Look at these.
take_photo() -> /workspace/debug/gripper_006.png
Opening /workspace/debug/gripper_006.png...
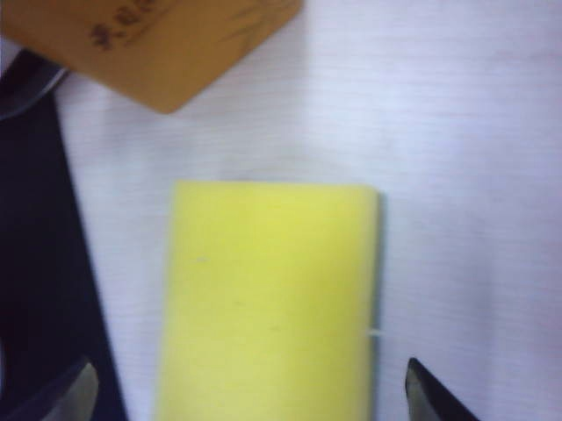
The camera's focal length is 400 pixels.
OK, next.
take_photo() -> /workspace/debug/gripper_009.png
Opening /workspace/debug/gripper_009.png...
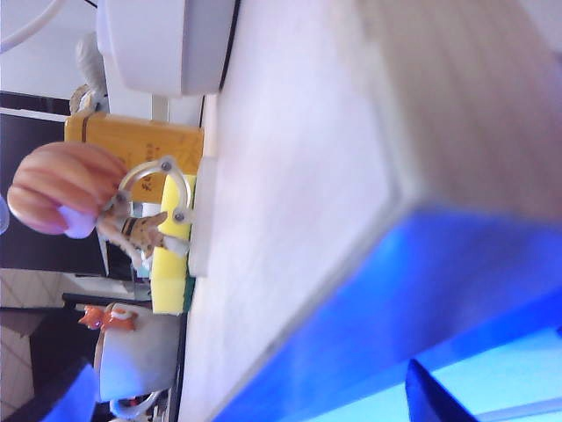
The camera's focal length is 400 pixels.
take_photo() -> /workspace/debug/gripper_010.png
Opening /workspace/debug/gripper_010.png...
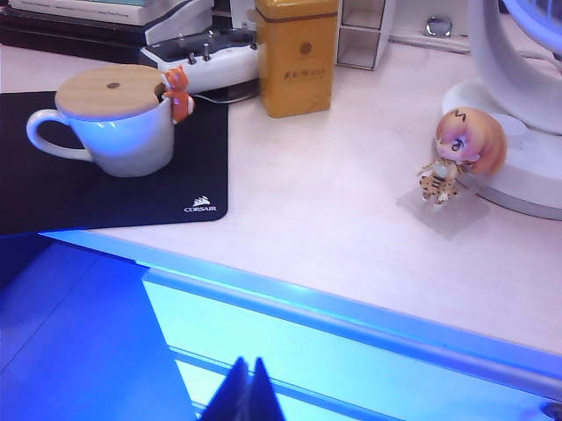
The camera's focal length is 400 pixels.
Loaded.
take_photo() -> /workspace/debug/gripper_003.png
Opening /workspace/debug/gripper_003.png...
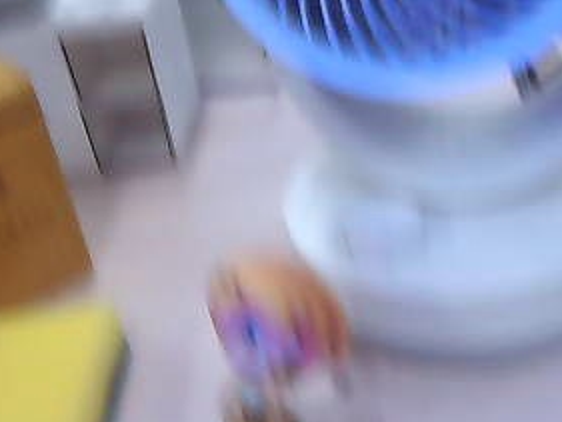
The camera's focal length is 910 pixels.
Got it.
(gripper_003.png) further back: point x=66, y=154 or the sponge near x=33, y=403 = point x=66, y=154
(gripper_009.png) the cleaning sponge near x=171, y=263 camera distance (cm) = 30.1
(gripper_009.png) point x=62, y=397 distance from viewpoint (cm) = 7.9
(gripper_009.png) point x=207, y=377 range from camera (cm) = 14.3
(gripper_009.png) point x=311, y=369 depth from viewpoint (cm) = 6.8
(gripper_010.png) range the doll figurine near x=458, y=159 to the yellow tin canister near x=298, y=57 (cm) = 22.4
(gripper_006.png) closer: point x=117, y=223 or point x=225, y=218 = point x=225, y=218
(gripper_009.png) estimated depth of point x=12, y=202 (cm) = 19.3
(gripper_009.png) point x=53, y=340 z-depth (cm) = 151.1
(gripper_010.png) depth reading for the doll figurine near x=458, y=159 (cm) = 32.7
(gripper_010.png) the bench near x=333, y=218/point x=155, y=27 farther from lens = point x=155, y=27
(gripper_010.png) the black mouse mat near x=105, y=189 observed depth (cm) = 39.2
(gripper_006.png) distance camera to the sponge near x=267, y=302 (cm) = 12.1
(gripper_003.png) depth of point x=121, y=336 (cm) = 49.1
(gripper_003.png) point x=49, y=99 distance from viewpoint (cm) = 66.4
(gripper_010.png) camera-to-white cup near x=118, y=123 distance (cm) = 35.0
